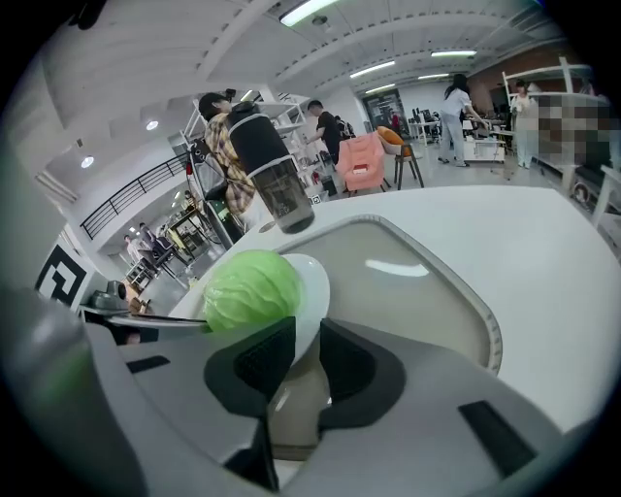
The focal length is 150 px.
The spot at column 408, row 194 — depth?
Close to 24.7 cm.
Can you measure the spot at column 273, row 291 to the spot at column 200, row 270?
Approximately 239.6 cm.
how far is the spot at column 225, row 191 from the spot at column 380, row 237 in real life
It comes to 86.2 cm.
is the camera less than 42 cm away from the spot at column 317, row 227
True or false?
True.
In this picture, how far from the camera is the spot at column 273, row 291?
Around 11.2 cm.
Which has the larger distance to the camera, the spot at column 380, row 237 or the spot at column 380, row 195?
The spot at column 380, row 195 is more distant.
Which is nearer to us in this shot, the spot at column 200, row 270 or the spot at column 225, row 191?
The spot at column 225, row 191 is closer.
